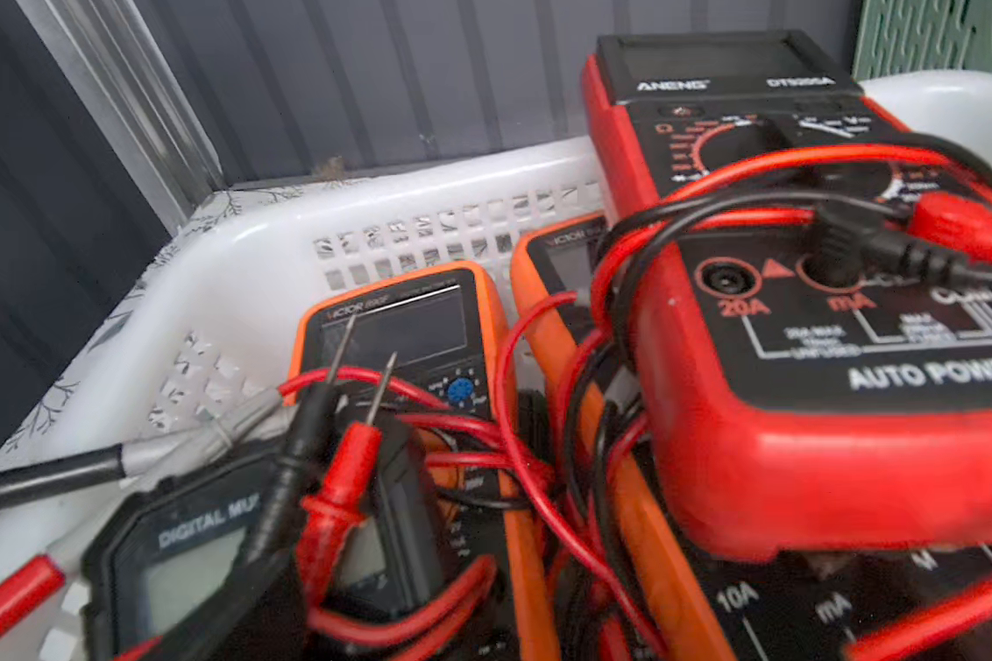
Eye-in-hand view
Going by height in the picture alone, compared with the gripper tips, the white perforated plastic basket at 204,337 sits higher.
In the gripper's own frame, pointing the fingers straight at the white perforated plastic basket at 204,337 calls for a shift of 130 millimetres to the left and 33 millimetres down.
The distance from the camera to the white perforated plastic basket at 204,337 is 211 millimetres.
